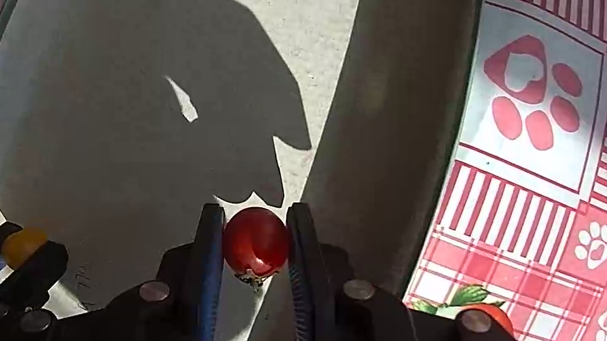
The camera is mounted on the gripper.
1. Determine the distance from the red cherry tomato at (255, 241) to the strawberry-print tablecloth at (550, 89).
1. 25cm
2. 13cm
2
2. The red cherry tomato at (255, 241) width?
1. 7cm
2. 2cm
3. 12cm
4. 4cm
2
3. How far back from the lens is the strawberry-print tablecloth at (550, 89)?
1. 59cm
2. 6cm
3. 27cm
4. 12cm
4
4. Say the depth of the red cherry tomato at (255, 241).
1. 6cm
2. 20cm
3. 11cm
3
